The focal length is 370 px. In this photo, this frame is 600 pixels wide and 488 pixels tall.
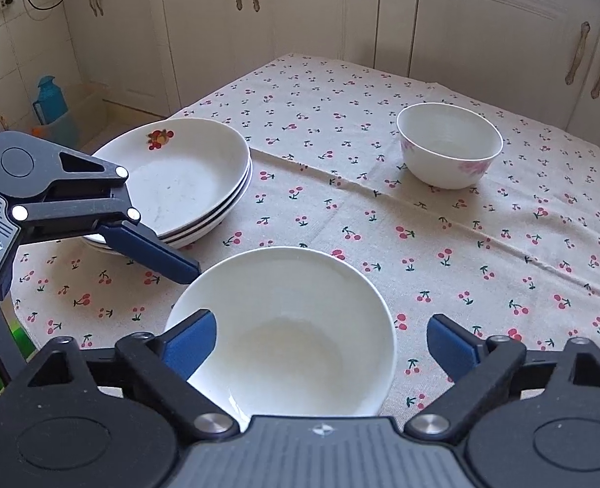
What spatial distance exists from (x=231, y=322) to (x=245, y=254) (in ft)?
0.118

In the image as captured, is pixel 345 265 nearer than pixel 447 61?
Yes

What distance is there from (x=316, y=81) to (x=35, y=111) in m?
1.542

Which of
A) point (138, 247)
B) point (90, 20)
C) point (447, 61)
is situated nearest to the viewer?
point (138, 247)

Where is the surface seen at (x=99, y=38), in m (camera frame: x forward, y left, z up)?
(1.266, 0.906, 0.891)

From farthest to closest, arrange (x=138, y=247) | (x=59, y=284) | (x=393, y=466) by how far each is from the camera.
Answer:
(x=59, y=284) > (x=138, y=247) > (x=393, y=466)

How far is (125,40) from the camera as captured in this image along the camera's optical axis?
3.885 ft

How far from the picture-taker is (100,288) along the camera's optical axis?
28.2 cm

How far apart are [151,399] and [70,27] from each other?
6.592 ft

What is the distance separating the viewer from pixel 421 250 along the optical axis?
0.967 ft

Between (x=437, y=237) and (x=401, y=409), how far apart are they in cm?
15.5

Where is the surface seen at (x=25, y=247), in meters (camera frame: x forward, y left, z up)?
(0.319, 0.299, -0.006)

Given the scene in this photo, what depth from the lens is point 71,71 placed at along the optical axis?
1.486 metres

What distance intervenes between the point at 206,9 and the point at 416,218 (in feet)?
3.189

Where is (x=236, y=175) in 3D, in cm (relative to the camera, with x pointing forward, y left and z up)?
(33.2, 5.9, 6.3)

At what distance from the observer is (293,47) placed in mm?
861

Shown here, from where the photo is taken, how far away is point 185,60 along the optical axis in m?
1.098

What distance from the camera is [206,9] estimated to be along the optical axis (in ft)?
2.969

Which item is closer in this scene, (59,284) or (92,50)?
(59,284)

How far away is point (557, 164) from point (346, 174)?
10.86 inches

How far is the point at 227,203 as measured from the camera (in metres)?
0.287

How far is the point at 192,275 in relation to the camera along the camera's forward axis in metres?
0.183

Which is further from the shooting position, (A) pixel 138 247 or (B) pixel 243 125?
(B) pixel 243 125
